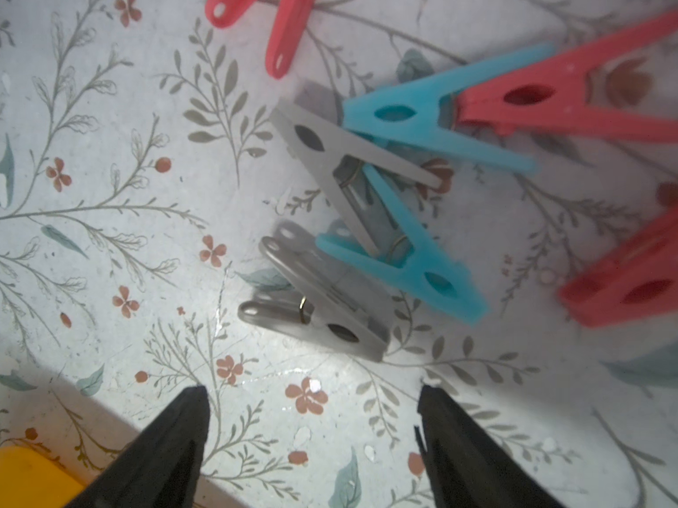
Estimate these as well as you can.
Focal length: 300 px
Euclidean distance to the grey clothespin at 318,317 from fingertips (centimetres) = 3
